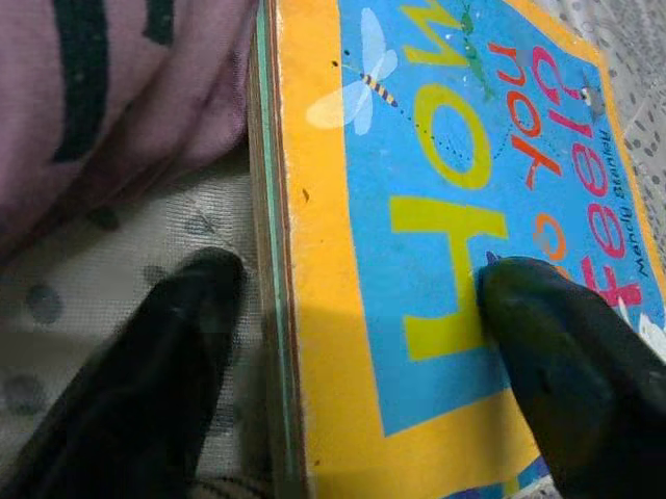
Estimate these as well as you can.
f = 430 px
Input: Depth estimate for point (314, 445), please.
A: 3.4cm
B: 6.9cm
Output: B
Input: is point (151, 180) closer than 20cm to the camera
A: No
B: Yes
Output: B
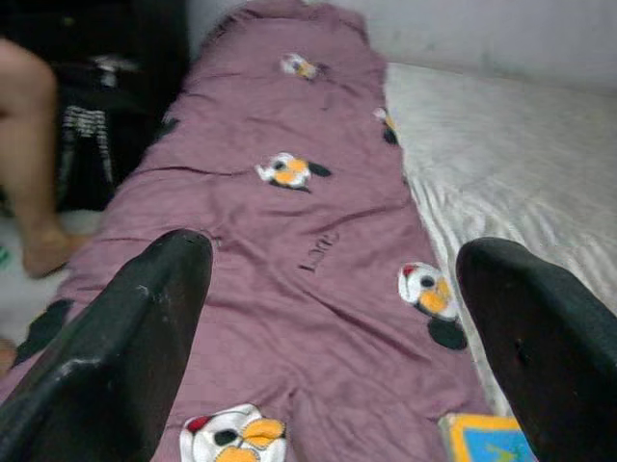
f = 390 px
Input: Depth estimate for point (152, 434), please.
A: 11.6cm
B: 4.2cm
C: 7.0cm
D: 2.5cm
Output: C
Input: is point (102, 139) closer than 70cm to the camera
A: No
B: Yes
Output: A
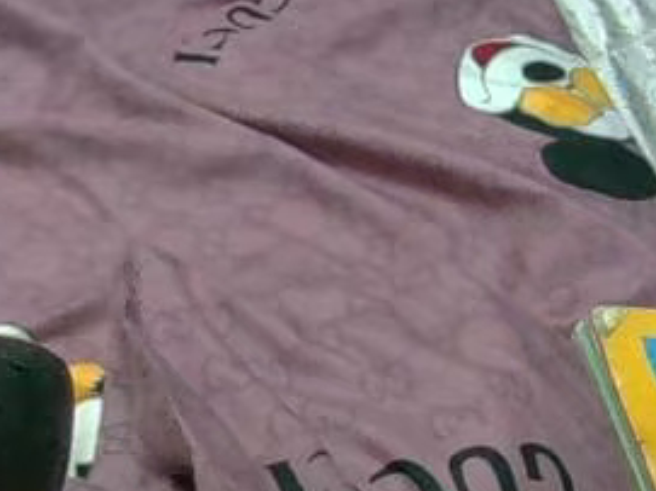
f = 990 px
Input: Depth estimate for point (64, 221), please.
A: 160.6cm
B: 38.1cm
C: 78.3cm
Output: B
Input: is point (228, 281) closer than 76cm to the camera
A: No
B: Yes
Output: B
